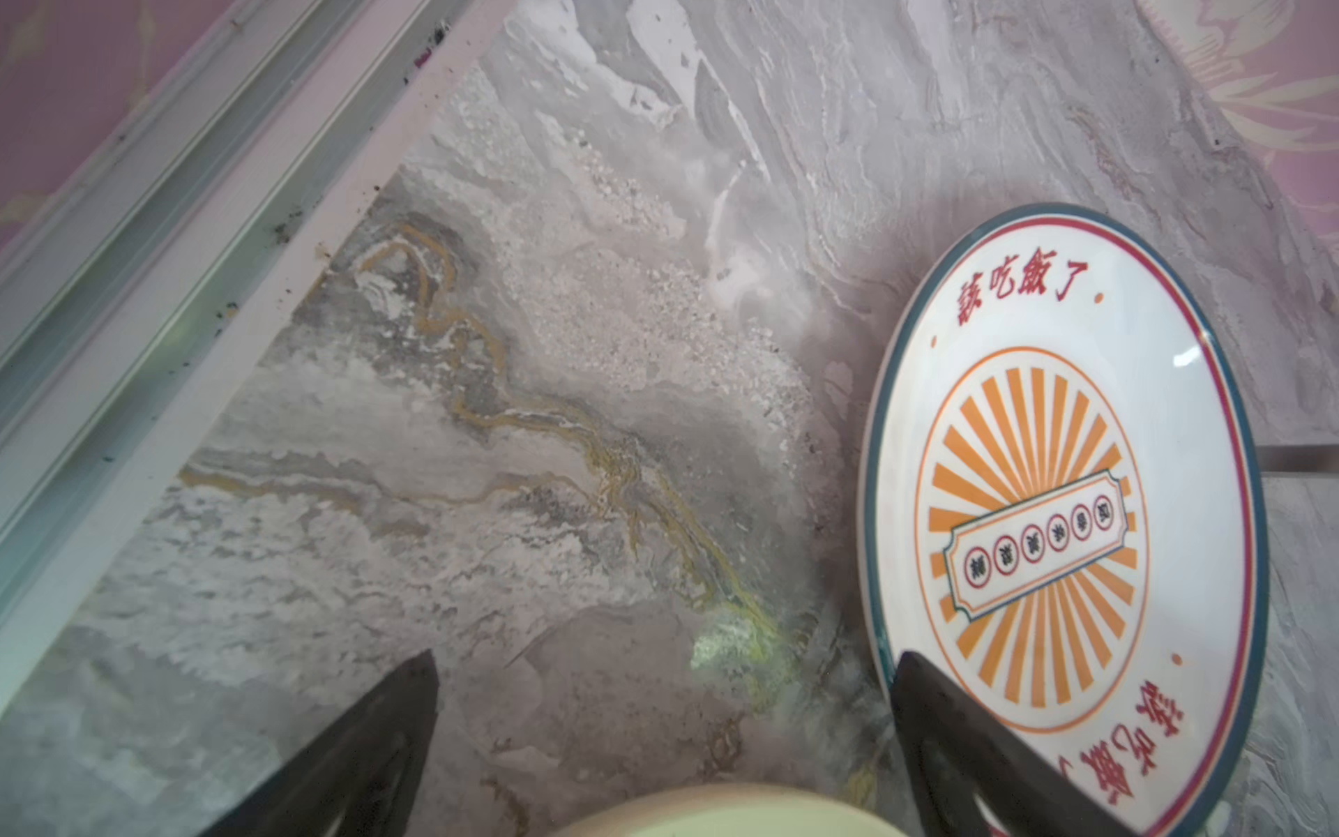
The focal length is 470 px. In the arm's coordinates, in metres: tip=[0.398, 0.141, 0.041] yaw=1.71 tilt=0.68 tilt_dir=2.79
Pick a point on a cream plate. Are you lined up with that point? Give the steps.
Cream plate: pixel (1062, 503)
Where the gripper would land, going straight down: (628, 635)
Offset right in the picture: about 0.164 m
Offset up in the picture: about 0.026 m
Picture right, in the arm's axes = (cos(yaw), sin(yaw)) = (cos(1.71), sin(1.71)) = (-0.139, 0.990)
Picture up, in the arm's axes = (-sin(yaw), cos(yaw)) = (-0.990, -0.139)
Move = offset right * picture right + offset up * picture up = 0.164 * (-0.139, 0.990) + 0.026 * (-0.990, -0.139) = (-0.049, 0.159) m
Goal = tip + move = (0.398, 0.141) + (-0.049, 0.159) = (0.349, 0.300) m
Length of the move = sqrt((-0.049)^2 + 0.159^2) = 0.166 m
Lined up (within 0.02 m)? 0.166 >= 0.02, so no
